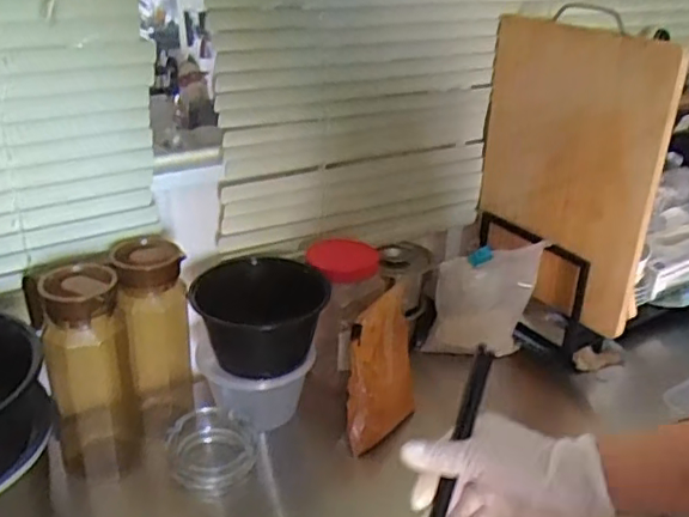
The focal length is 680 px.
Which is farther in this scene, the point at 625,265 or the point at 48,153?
the point at 625,265

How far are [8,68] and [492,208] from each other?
72.6cm

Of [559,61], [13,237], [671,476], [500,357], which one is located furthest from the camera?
[500,357]

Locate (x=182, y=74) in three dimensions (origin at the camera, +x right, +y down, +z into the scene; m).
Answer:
(-0.496, -0.562, 2.092)

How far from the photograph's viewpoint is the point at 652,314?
1.12m

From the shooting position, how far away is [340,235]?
0.97 meters

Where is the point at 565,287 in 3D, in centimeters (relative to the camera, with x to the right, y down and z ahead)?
(32.1, 4.3, 99.3)

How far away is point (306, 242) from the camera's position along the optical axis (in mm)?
942

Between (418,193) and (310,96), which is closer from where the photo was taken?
(310,96)

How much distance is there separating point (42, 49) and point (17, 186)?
0.14 metres

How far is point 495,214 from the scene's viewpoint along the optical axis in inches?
43.10

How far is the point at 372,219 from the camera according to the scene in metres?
1.00

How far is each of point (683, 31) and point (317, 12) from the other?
795 mm

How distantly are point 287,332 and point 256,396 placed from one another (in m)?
0.09

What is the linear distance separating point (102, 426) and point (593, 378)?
688mm

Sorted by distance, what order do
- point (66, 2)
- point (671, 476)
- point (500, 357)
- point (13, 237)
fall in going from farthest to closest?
point (500, 357)
point (13, 237)
point (66, 2)
point (671, 476)

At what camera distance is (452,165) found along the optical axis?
41.40 inches

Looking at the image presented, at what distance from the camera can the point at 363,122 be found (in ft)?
3.02

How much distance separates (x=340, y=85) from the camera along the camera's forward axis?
86.7cm

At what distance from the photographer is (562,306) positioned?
101.8 cm

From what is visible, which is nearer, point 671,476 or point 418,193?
point 671,476

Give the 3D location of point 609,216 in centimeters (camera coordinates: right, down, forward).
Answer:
(35.0, -5.6, 90.2)

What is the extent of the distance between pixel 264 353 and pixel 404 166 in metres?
0.36
